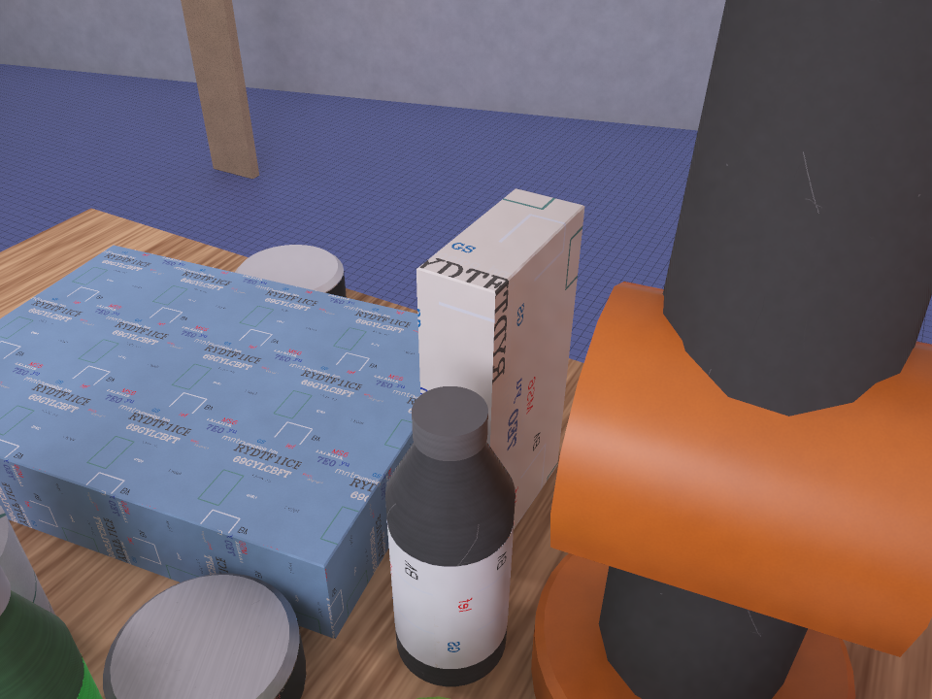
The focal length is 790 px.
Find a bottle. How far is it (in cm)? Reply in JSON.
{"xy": [450, 542], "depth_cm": 31.4}
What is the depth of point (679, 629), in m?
0.299
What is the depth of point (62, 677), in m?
0.264
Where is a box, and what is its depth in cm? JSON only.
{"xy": [507, 326], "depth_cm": 34.6}
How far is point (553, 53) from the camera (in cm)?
325.6
